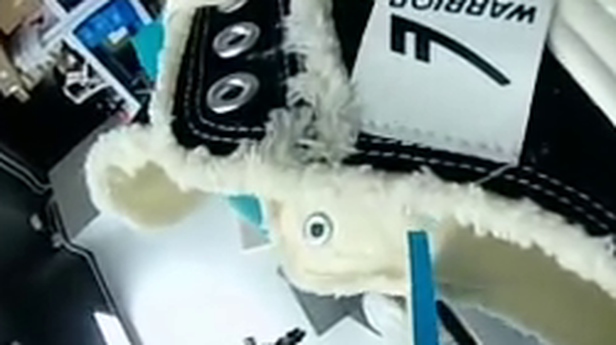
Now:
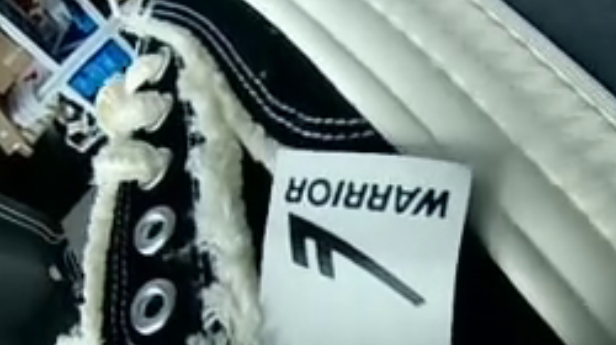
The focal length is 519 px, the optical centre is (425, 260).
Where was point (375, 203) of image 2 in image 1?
[473, 10]
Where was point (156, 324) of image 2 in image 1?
[234, 104]
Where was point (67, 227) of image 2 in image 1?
[54, 176]
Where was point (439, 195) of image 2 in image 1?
[528, 9]
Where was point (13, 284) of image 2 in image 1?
out of view
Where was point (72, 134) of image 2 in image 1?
[70, 84]
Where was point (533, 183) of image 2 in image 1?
[599, 9]
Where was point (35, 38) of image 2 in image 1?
out of view
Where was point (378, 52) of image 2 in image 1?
out of view
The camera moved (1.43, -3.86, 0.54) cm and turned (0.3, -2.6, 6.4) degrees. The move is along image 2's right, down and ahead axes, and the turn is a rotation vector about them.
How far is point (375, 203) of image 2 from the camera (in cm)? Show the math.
In image 1: (473, 10)
Lens distortion: too large to triangulate
Depth by eye: about 7.8 cm
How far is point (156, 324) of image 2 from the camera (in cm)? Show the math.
In image 1: (234, 104)
Lens distortion: too large to triangulate
Depth by eye: about 8.9 cm
